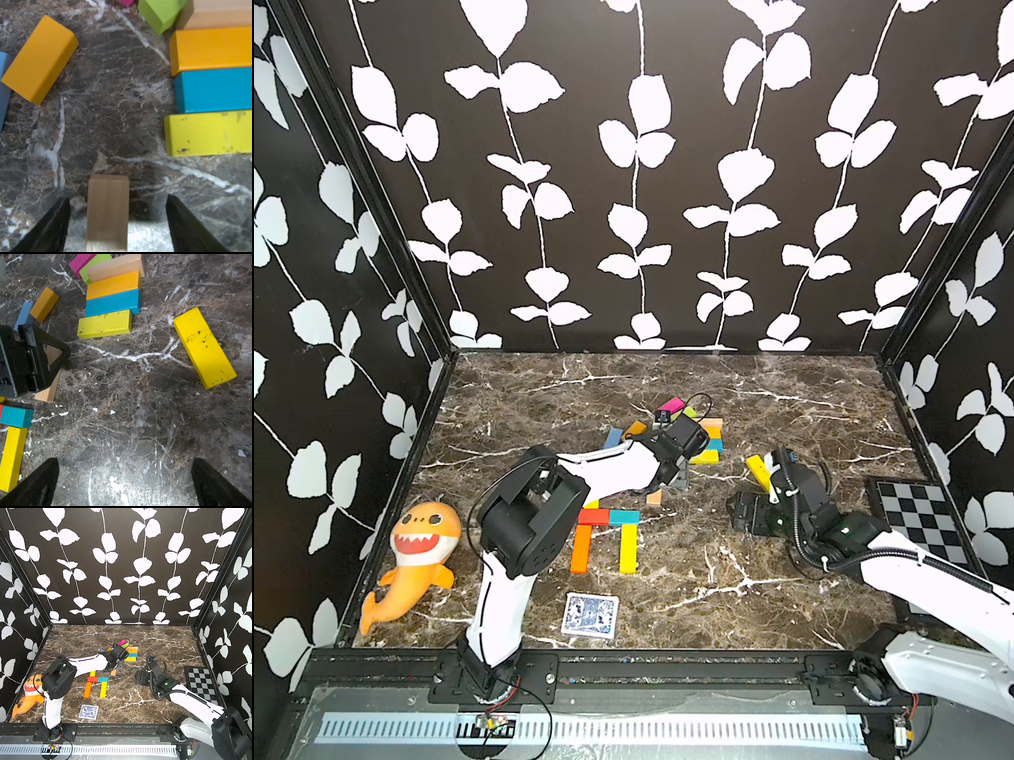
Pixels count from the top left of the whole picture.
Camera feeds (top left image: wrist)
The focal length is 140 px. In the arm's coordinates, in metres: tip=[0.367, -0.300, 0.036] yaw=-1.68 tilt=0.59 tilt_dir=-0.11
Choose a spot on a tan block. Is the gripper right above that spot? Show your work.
Tan block: at (107, 214)
Going straight down, the gripper lands at: (116, 200)
Offset right in the image ≈ -0.006 m
Offset up in the image ≈ -0.009 m
Image right, in the arm's axes = (cos(yaw), sin(yaw)) = (cos(-1.68), sin(-1.68)) = (-0.109, -0.994)
Image up, in the arm's axes = (-sin(yaw), cos(yaw)) = (0.994, -0.109)
Move = offset right × image right + offset up × image up = -0.006 × (-0.109, -0.994) + (-0.009) × (0.994, -0.109) = (-0.008, 0.007) m
New position = tip + move = (0.367, -0.300) + (-0.008, 0.007) = (0.359, -0.293) m
Length of the move = √((-0.008)² + 0.007²) = 0.011 m
Lined up (within 0.02 m)? 0.011 < 0.02, so yes
